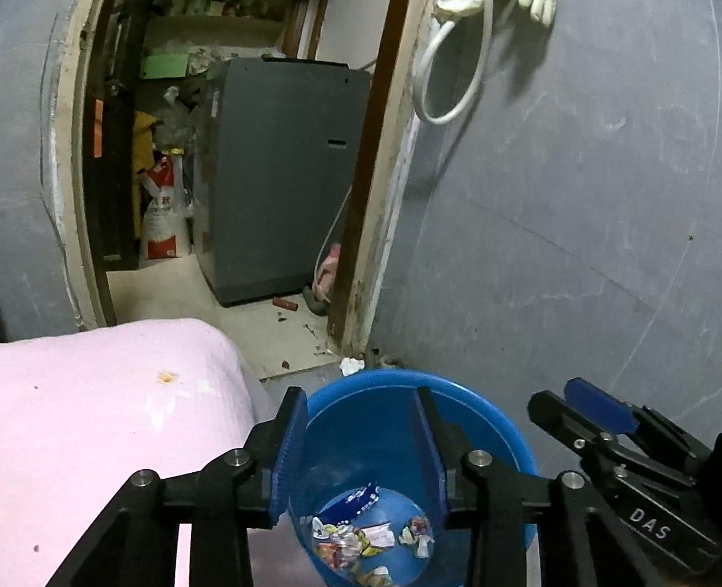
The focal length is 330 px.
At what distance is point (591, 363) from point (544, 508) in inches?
22.68

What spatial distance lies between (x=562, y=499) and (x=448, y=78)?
822 mm

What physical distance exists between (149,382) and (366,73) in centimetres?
112.4

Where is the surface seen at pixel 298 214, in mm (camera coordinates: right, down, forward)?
(-212, -271, 1074)

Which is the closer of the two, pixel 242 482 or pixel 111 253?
pixel 242 482

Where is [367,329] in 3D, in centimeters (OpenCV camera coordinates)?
(2.1, 11.0, 97.7)

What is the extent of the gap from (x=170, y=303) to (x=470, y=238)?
1055 millimetres

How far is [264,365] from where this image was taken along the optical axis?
3.023ft

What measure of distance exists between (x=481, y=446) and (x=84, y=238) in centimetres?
77.2

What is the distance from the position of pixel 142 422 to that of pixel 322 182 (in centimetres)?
101.0

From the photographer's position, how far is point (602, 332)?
46.2 centimetres

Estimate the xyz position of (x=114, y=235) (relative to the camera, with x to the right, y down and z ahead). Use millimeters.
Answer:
(-1082, -274, 1113)

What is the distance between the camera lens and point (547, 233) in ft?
1.79

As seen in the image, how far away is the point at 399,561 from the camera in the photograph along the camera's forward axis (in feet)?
1.23

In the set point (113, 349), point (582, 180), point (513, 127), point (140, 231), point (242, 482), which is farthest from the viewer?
point (140, 231)

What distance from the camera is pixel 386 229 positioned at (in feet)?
2.67

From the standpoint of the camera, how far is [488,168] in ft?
2.11

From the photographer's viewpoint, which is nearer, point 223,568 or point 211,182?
point 223,568

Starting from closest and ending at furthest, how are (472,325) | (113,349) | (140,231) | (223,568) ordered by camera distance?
1. (223,568)
2. (113,349)
3. (472,325)
4. (140,231)

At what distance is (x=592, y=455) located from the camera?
0.346 ft

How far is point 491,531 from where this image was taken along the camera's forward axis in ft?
0.16

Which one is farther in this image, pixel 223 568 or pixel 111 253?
pixel 111 253

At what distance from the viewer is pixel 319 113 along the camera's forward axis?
36.44 inches
